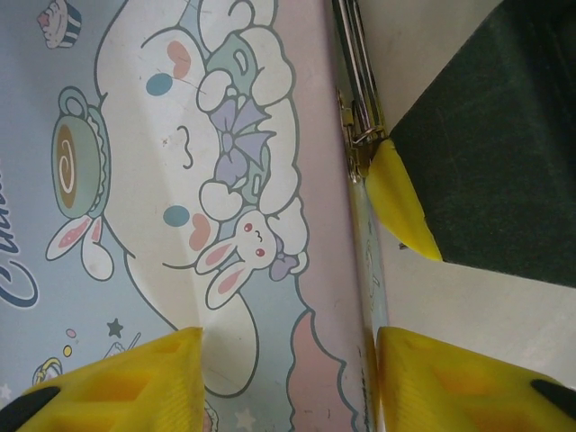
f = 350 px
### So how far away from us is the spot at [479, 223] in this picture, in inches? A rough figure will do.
3

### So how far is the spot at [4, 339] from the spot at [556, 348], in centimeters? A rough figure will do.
19

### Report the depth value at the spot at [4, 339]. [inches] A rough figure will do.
4

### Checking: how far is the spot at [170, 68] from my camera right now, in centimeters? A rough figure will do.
9

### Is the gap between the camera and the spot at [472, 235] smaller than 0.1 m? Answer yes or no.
Yes

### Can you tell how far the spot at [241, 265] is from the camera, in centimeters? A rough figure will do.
9

